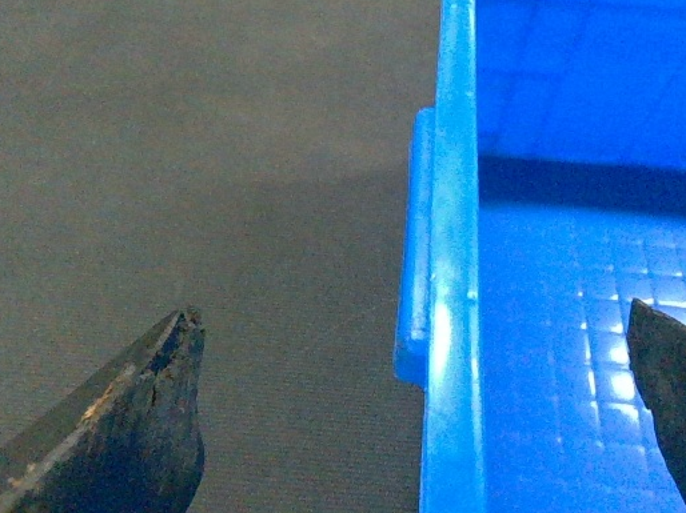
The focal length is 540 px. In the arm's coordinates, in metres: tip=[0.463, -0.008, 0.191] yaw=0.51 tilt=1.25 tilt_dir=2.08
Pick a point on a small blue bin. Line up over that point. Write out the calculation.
Small blue bin: at (598, 148)
Going straight down, the gripper lands at: (411, 418)
Error right in the image: about 0.149 m
Error up in the image: about 0.227 m
Image right, in the arm's axes = (cos(yaw), sin(yaw)) = (cos(0.51), sin(0.51)) = (0.873, 0.488)
Image up, in the arm's axes = (-sin(yaw), cos(yaw)) = (-0.488, 0.873)
Move = error right * image right + error up * image up = 0.149 * (0.873, 0.488) + 0.227 * (-0.488, 0.873) = (0.019, 0.271) m
Goal = tip + move = (0.463, -0.008) + (0.019, 0.271) = (0.482, 0.263) m
Distance to move = sqrt(0.019^2 + 0.271^2) = 0.272 m
Lined up before moving (within 0.02 m)? 0.272 >= 0.02, so no
